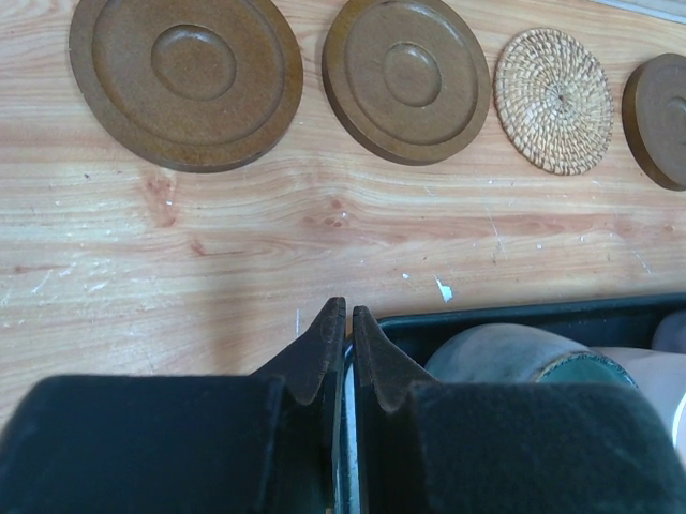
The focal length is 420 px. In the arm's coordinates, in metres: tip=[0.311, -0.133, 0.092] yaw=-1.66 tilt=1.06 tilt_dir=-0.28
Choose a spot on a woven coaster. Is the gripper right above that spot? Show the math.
Woven coaster: at (554, 100)
Going straight down, the gripper lands at: (300, 316)
Error right in the picture ≈ 0.173 m
Error up in the picture ≈ 0.156 m
Picture right, in the arm's axes = (cos(yaw), sin(yaw)) = (cos(-1.66), sin(-1.66)) = (-0.089, -0.996)
Picture up, in the arm's axes = (-sin(yaw), cos(yaw)) = (0.996, -0.089)
Move = error right · picture right + error up · picture up = 0.173 · (-0.089, -0.996) + 0.156 · (0.996, -0.089) = (0.140, -0.186) m
Goal = tip + move = (0.311, -0.133) + (0.140, -0.186) = (0.451, -0.319) m
Distance to move = √(0.140² + (-0.186)²) = 0.233 m
Lined up (within 0.02 m)? 0.233 ≥ 0.02, so no
